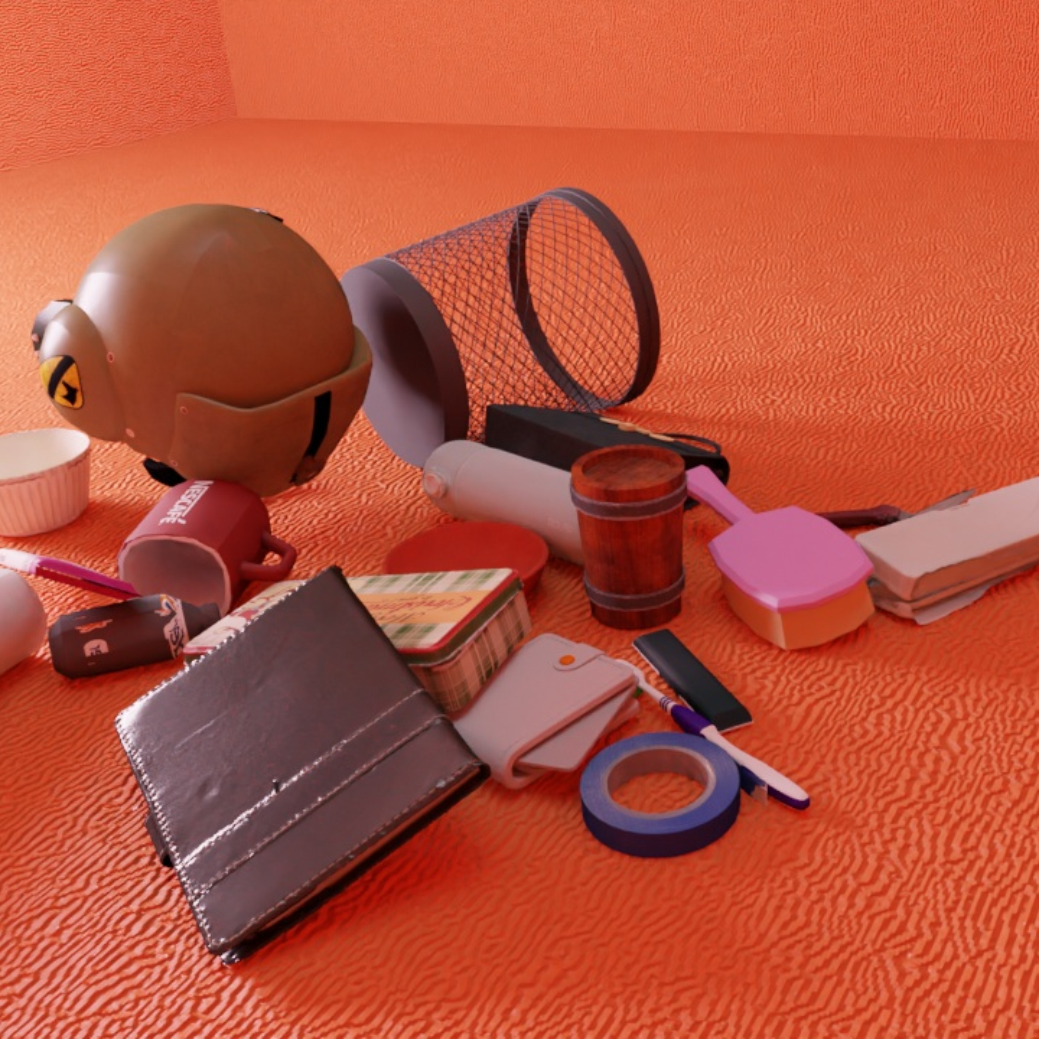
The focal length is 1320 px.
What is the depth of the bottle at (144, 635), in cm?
91.5
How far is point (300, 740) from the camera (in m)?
0.720
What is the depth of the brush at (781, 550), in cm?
97.2
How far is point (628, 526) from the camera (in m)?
0.907
